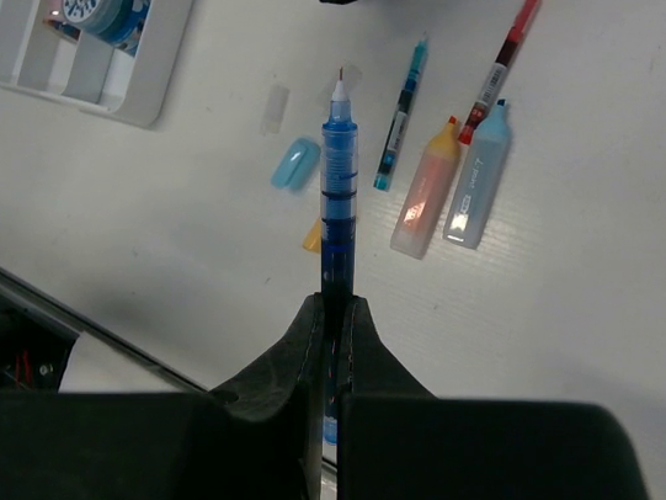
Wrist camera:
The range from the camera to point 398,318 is 350mm.
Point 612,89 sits 295mm from the camera.
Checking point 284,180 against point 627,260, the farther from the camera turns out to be point 284,180.
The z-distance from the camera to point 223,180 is 442mm.
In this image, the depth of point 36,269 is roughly 564mm.
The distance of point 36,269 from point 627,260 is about 588mm.
